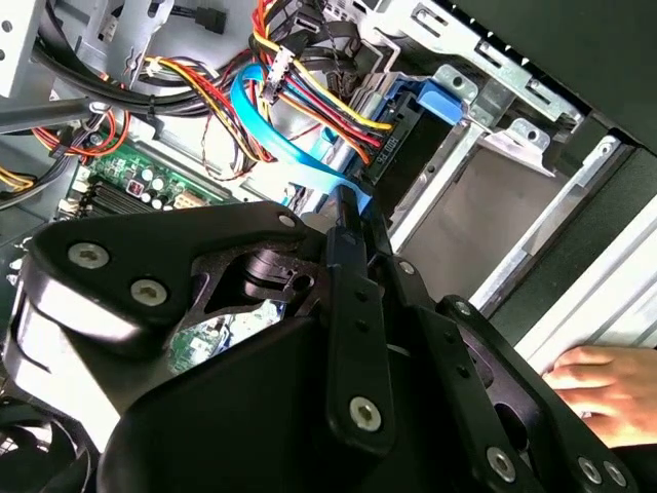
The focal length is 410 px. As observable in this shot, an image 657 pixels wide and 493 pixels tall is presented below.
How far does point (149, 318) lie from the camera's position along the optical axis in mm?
66

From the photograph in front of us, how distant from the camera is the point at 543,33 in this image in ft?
0.426

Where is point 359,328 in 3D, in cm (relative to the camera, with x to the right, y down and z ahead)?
(0.7, 1.8, 8.6)

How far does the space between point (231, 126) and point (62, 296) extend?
184 mm

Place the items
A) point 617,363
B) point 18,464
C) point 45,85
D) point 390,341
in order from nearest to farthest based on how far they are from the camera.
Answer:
point 390,341
point 45,85
point 18,464
point 617,363

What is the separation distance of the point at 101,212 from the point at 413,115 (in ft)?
0.842

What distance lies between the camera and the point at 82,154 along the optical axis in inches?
10.61

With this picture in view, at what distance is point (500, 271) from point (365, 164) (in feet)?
0.233

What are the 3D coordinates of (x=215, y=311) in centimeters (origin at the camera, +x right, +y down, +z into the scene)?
(-2.8, 1.7, 10.3)

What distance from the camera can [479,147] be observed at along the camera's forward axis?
0.293m

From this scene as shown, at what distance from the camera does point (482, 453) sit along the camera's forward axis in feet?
0.221

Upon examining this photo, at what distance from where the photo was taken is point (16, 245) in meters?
0.296

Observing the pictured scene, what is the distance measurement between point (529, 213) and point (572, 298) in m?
0.221

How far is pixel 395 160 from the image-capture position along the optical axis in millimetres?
164

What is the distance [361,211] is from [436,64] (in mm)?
62

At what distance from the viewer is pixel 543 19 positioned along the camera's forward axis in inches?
5.06

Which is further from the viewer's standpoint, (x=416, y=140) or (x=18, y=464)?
(x=18, y=464)

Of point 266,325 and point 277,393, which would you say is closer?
point 277,393

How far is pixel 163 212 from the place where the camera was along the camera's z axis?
0.091m

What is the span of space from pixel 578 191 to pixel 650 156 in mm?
25

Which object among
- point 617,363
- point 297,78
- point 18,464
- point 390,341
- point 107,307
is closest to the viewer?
point 107,307

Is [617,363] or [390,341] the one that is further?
[617,363]

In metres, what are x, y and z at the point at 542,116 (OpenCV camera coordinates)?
(0.081, -0.048, 0.152)
